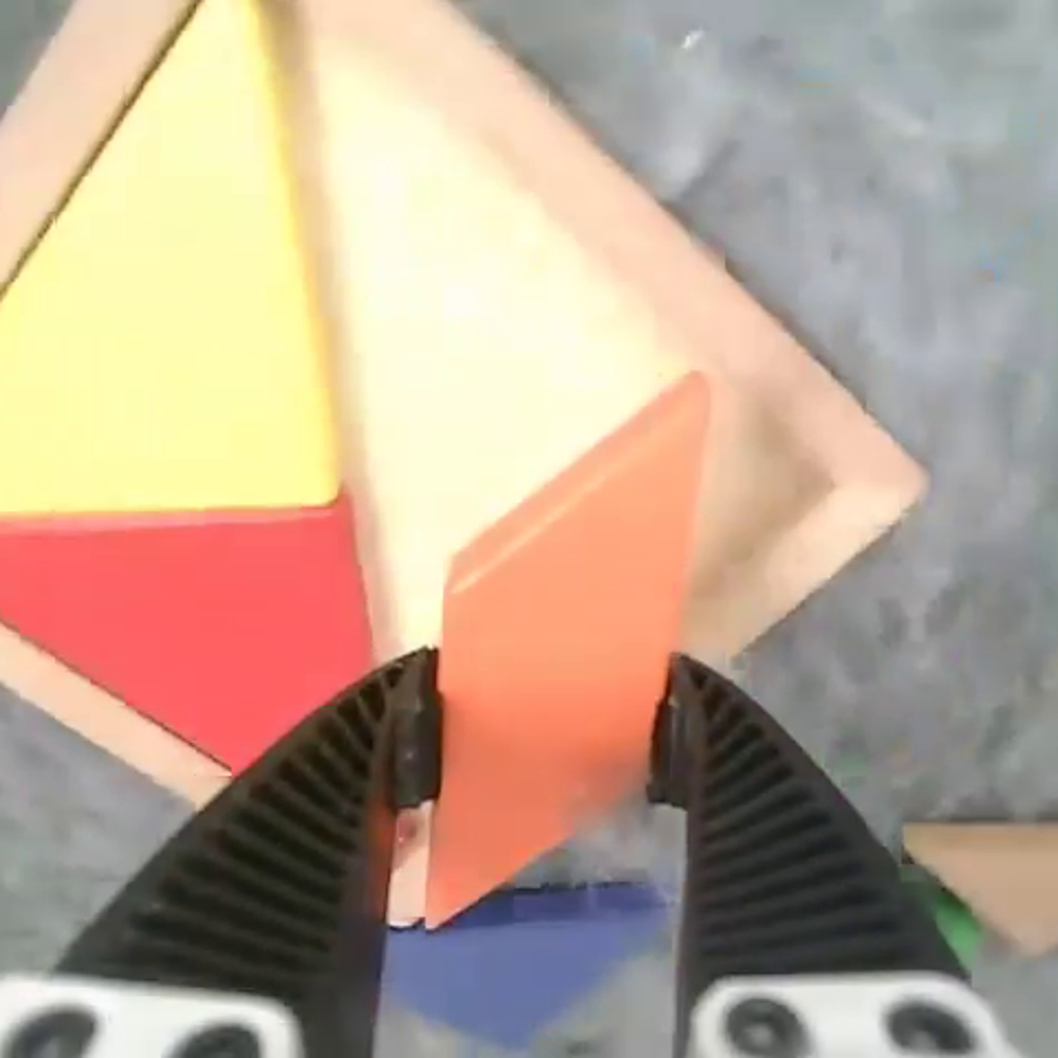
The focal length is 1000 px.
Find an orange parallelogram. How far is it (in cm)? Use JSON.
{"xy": [560, 629], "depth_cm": 12.5}
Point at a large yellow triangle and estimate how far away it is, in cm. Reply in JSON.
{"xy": [133, 355], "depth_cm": 14.4}
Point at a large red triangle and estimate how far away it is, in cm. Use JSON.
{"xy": [155, 620], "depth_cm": 16.2}
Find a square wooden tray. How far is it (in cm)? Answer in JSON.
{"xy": [814, 452], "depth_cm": 15.9}
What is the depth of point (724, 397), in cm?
15.5
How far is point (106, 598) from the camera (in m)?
0.159
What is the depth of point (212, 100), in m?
0.132
